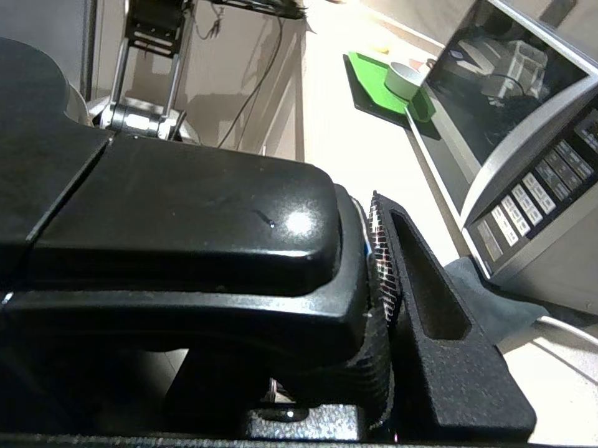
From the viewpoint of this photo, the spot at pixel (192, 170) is 0.073 m away.
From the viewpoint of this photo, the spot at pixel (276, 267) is 0.060 m away.
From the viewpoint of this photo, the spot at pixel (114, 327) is 0.057 m away.
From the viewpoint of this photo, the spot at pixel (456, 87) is 0.726 m away.
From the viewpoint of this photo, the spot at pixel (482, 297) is 0.509 m away.
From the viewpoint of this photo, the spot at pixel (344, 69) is 0.998 m away.
